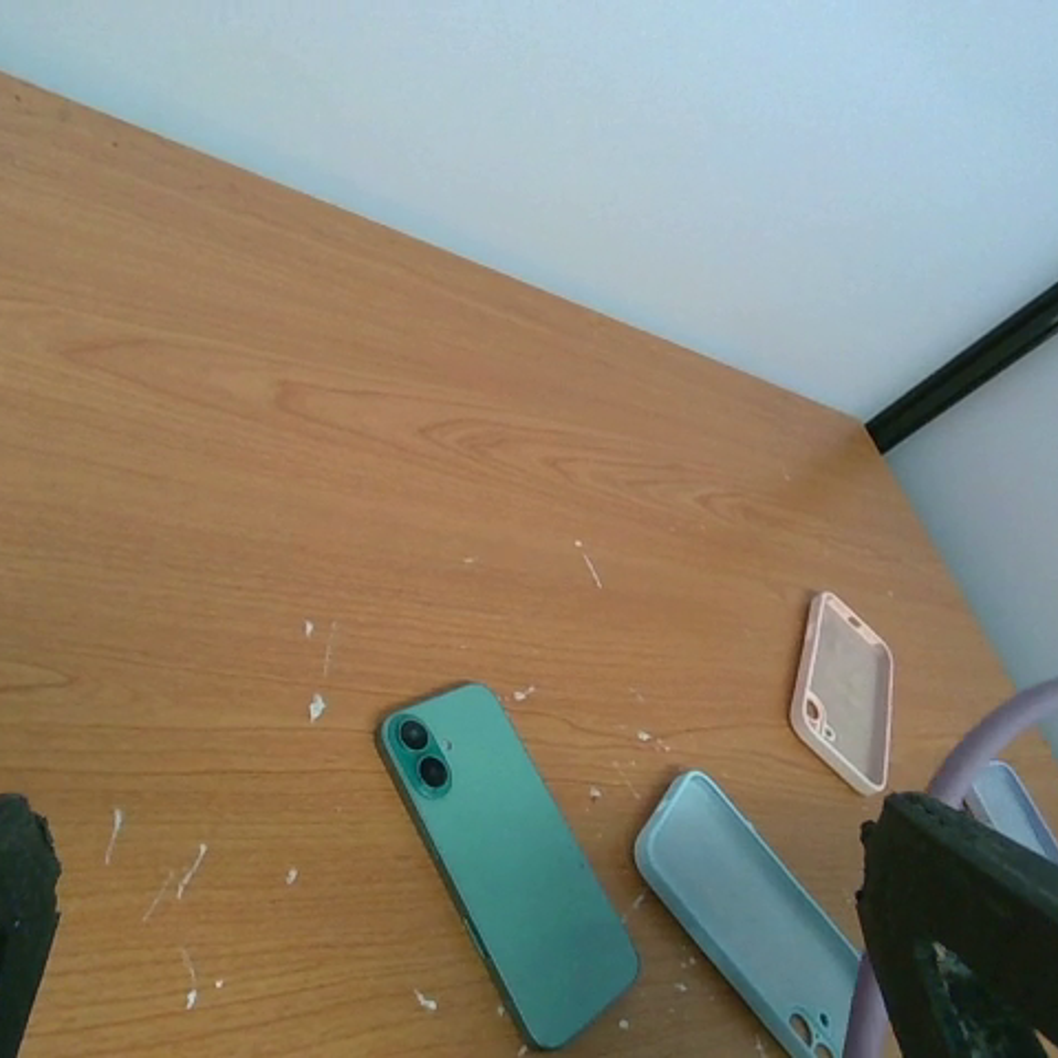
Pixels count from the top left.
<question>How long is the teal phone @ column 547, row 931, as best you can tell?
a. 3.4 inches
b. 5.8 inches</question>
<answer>b</answer>
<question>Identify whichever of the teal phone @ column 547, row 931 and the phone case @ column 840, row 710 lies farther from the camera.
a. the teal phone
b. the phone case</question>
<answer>b</answer>
